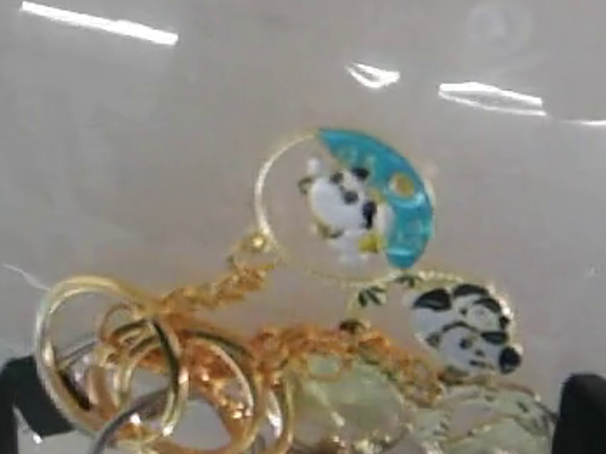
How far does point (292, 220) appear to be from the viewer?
0.531 feet

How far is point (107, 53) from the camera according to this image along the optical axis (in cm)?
16.3

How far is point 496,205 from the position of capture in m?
0.154

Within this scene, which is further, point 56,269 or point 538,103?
point 56,269

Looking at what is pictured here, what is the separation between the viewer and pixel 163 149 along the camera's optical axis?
16.6cm

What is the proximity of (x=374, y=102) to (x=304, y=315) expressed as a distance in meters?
0.043

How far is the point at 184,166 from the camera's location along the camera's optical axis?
6.53 inches

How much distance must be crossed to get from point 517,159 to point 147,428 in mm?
79

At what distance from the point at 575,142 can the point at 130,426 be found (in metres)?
0.091

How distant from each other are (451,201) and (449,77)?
2.2 cm

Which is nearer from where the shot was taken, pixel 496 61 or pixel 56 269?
pixel 496 61

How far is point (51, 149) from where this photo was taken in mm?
171

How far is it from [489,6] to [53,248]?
3.88 inches

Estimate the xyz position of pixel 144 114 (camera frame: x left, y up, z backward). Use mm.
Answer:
(31, 22, -165)

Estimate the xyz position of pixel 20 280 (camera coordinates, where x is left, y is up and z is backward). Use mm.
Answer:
(59, -11, -182)

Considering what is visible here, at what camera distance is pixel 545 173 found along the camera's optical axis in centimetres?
15.1

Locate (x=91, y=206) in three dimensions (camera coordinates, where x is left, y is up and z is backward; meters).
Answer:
(0.043, 0.004, -0.173)

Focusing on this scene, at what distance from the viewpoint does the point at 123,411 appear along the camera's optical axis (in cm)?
14.8

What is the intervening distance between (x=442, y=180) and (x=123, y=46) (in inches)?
2.55

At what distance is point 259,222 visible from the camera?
0.540 ft
